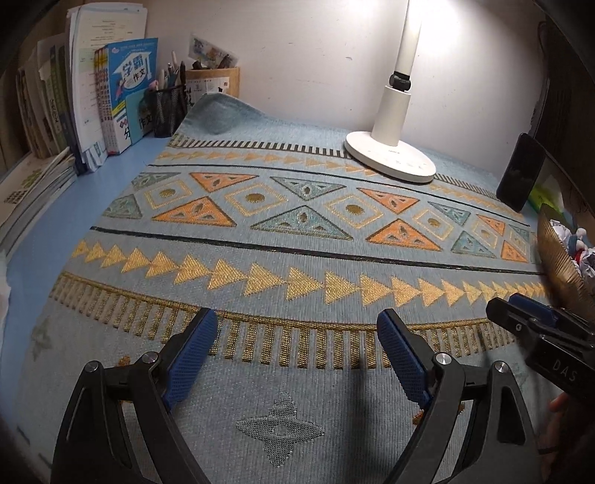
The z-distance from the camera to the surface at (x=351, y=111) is 13.9 inches.
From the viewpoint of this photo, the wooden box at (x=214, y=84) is 10.3 inches away.
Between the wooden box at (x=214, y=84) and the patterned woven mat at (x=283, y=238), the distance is 10.8 inches.
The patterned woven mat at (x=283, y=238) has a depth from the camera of 7.1 inches.
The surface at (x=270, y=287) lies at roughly 5.8 inches from the camera.
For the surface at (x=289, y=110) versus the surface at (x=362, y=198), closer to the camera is the surface at (x=362, y=198).
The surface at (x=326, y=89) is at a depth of 12.9 inches.
